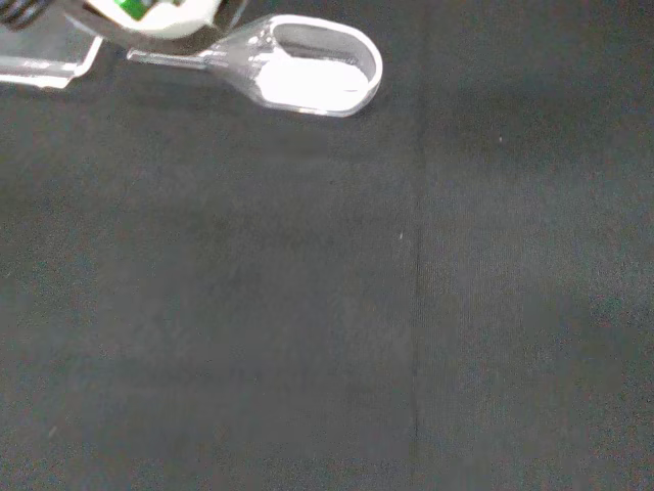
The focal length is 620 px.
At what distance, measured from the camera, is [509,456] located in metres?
0.200

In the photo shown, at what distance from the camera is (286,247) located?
236 millimetres

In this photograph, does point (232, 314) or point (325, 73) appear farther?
point (325, 73)

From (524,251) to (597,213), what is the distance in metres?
0.034

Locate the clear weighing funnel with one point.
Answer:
[308, 70]

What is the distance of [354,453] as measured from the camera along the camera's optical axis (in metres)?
0.201

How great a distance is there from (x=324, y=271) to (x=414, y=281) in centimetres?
3.3

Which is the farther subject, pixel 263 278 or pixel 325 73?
pixel 325 73

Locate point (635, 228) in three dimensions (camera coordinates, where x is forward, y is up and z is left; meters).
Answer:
(0.238, 0.007, -0.115)

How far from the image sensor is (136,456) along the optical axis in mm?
202

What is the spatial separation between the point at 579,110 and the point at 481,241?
3.06 inches

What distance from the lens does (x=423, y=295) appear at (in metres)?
0.226

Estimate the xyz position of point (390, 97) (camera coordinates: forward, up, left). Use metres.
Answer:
(0.268, 0.064, -0.026)

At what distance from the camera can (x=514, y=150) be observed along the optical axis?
254 millimetres

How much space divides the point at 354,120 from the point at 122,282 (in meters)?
0.114

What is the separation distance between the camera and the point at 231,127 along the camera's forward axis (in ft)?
0.858

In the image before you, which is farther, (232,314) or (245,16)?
(245,16)

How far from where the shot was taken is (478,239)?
0.236 metres
